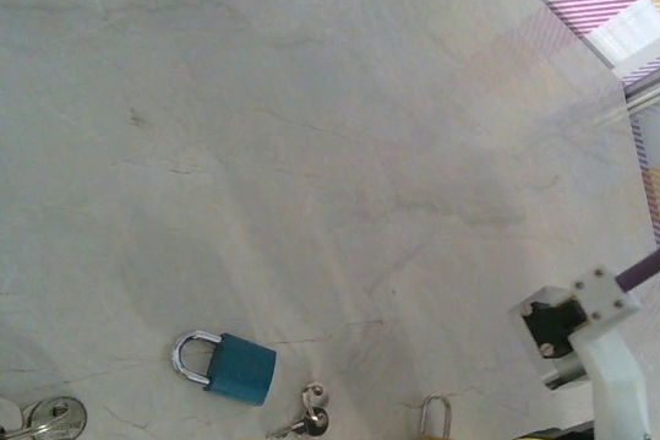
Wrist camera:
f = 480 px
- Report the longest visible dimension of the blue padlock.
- around 0.041 m
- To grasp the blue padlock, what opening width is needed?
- around 0.024 m
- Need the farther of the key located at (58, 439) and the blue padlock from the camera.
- the blue padlock
